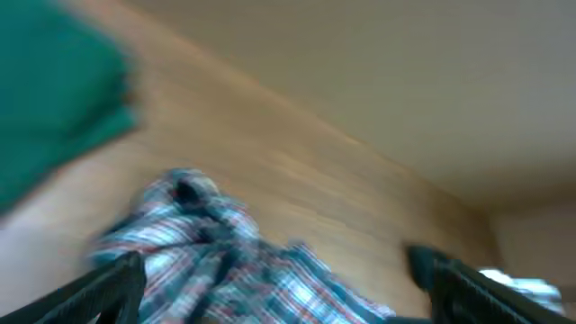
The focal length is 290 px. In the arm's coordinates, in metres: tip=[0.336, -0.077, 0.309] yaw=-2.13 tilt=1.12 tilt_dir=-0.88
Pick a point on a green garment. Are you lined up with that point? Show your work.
Green garment: at (65, 112)
Going straight down, the gripper lands at: (125, 321)
Gap right in the picture: about -0.131 m
Gap up in the picture: about 0.204 m
Picture right, in the arm's axes = (cos(yaw), sin(yaw)) = (cos(-2.13), sin(-2.13)) = (-0.531, -0.848)
Picture up, in the arm's axes = (-sin(yaw), cos(yaw)) = (0.848, -0.531)
Move = gap right * picture right + gap up * picture up = -0.131 * (-0.531, -0.848) + 0.204 * (0.848, -0.531) = (0.243, 0.003) m
New position = tip + move = (0.336, -0.077) + (0.243, 0.003) = (0.579, -0.074) m
Distance to move = sqrt(0.243^2 + 0.003^2) = 0.243 m
Lined up (within 0.02 m)? 0.243 >= 0.02, so no
